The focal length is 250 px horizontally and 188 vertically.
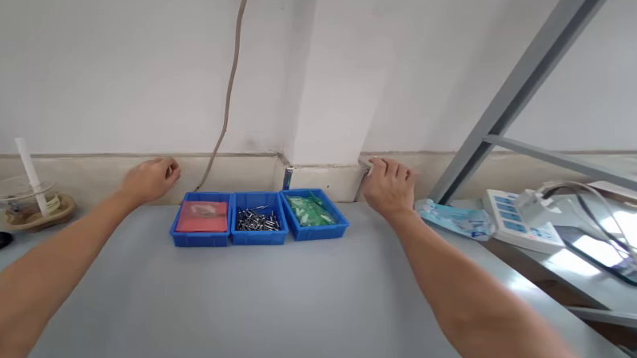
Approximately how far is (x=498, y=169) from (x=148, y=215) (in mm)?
1039

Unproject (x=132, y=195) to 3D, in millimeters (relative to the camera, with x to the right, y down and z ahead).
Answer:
(-313, 39, 370)

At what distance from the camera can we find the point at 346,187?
24.47 inches

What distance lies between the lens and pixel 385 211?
556 millimetres

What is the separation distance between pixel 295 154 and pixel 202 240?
286mm

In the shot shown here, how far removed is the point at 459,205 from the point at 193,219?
647 millimetres

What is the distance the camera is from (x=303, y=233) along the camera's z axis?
0.47 meters

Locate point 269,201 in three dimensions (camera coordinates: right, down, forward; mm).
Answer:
(-112, 68, 559)

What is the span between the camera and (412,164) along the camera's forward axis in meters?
0.74

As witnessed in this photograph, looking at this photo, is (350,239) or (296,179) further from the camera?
(296,179)

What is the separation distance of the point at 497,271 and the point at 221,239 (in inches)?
18.82

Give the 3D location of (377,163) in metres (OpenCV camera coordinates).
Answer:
(0.110, -0.042, 0.542)

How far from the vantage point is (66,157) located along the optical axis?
44.8 centimetres

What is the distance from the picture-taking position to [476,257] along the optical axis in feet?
1.78

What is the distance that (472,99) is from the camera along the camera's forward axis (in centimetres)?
63.4

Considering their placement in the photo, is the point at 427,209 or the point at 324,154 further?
the point at 427,209

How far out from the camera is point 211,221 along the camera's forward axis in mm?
412

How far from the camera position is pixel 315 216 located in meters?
0.47

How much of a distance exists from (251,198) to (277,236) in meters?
0.15

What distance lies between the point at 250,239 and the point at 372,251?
216 mm
